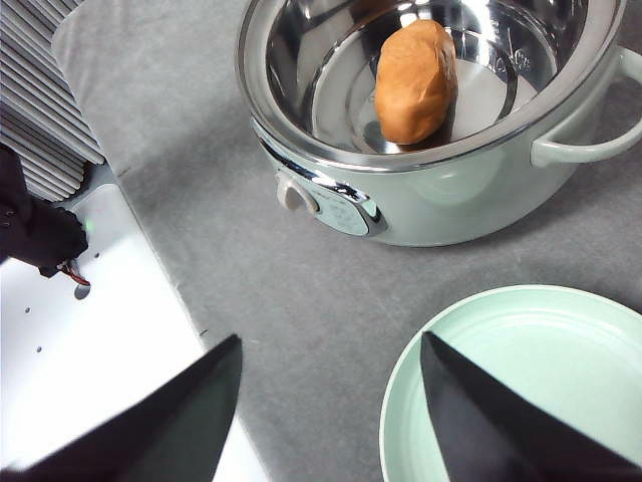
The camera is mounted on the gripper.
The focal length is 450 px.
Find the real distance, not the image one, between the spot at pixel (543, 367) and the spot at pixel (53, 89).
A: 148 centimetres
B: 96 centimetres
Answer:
A
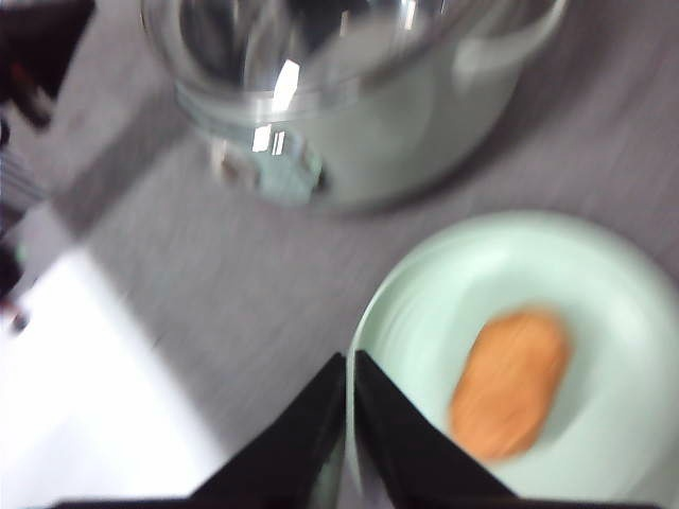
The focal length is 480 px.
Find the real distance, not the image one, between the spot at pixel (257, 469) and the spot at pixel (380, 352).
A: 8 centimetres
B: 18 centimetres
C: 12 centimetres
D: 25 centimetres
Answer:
D
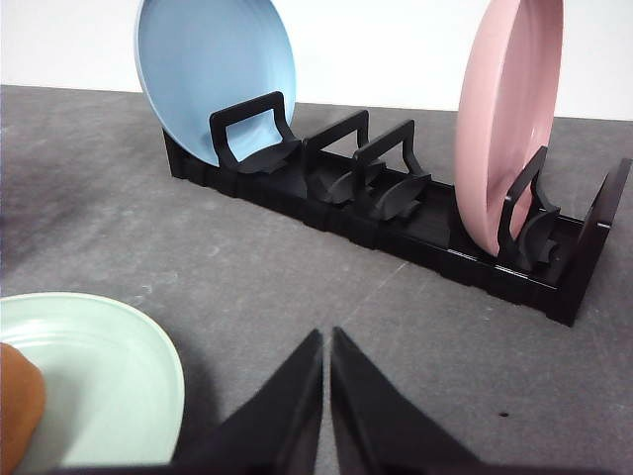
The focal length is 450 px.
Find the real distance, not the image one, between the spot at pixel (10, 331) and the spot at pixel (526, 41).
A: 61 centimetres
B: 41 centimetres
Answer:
B
